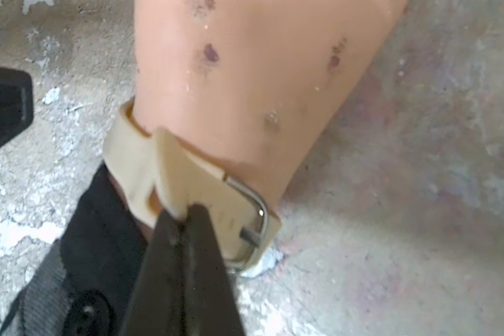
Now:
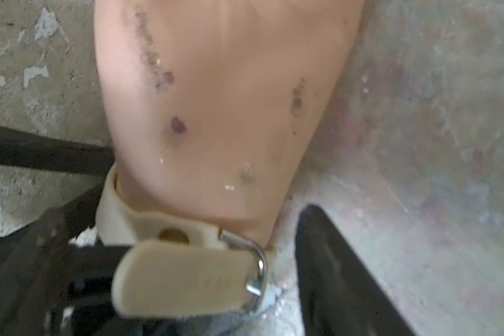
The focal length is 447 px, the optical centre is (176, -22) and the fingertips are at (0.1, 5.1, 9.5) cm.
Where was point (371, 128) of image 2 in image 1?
[400, 111]
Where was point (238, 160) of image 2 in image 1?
[266, 103]
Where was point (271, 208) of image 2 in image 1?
[288, 164]
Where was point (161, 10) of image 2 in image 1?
out of view
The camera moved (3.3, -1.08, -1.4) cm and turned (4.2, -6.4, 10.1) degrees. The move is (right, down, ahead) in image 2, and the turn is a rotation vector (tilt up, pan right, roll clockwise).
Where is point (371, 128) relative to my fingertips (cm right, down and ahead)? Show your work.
Match in image 1: (400, 111)
Lens distortion: small
Corrected for the turn = (400, 111) rotated by (-4.2, 6.4, -10.1) degrees = (498, 108)
Parallax in x = 498 − 371 = 127 px
Pixels from centre = 498 − 176 = 322 px
Depth = (focal length × move right − pixels from centre × move ahead) ÷ parallax = (447 × 3.3 − 322 × (-1.4)) ÷ 127 = (1475.1 − (-450.8)) ÷ 127 = 1925.9 ÷ 127 = 15.2 cm
Right of the camera ≈ 6.6 cm
Down from the camera ≈ 4.7 cm
Offset = (right, down, depth) − fingertips = (6.6, 4.7, 15.2) − (0.1, 5.1, 9.5) = (6.5, -0.4, 5.7) cm
Between the fingers? no
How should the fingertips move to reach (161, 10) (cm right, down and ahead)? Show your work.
Match in image 1: out of view, so can't triangulate
Depth ≈ 13.6 cm
Right of the camera = (x − centre x) × depth ÷ focal length = (161 − 176) × 13.6 ÷ 447 = -0.5 cm
Down from the camera = (y − centre y) × depth ÷ focal length = (10 − (-22)) × 13.6 ÷ 447 = 1.0 cm
Offset = (right, down, depth) − fingertips = (-0.5, 1.0, 13.6) − (0.1, 5.1, 9.5) = (-0.6, -4.1, 4.1) cm
Between the fingers? no
